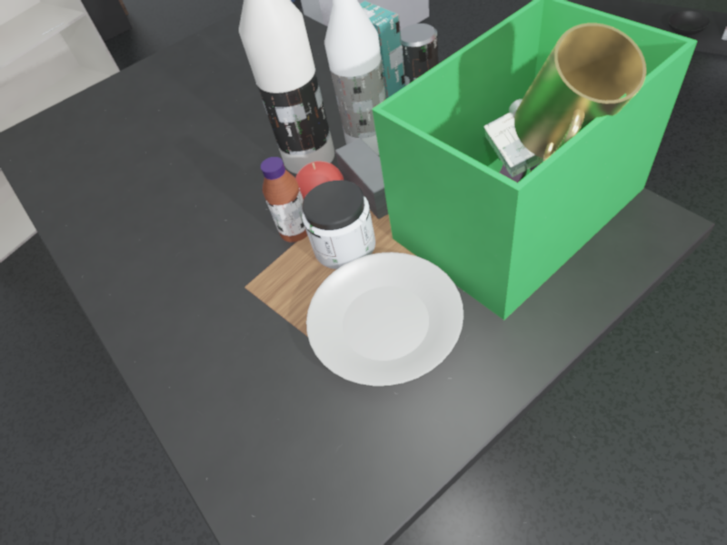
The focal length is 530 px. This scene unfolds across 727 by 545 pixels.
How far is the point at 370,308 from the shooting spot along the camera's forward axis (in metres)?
0.69

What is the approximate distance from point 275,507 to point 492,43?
0.60 metres

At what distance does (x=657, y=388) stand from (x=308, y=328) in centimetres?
99.0

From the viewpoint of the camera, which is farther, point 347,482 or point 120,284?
point 120,284

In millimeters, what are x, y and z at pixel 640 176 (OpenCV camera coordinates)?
(369, -128, 712)

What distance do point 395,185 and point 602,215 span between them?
0.28m

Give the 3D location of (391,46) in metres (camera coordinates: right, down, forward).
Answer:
(0.044, -0.355, 0.839)

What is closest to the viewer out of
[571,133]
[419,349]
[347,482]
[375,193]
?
[571,133]

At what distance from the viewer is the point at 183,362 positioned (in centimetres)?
68.8

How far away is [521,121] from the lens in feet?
1.98

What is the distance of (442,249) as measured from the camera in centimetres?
66.7

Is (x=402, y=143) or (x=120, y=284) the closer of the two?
(x=402, y=143)

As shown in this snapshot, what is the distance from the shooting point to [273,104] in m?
0.78

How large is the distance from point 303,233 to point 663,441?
0.96 metres

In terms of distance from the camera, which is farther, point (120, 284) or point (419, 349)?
point (120, 284)

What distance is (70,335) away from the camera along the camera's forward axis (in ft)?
5.31

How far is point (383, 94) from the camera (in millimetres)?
813

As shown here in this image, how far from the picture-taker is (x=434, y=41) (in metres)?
0.85

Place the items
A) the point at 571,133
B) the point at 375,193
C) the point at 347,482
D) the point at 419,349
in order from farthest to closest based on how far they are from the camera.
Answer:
the point at 375,193, the point at 419,349, the point at 347,482, the point at 571,133

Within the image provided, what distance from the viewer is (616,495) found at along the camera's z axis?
113.4 cm

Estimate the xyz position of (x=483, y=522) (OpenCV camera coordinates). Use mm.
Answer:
(255, 535, 1140)

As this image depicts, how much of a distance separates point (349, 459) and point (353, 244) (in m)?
0.27

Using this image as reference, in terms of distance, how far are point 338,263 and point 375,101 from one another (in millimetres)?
264
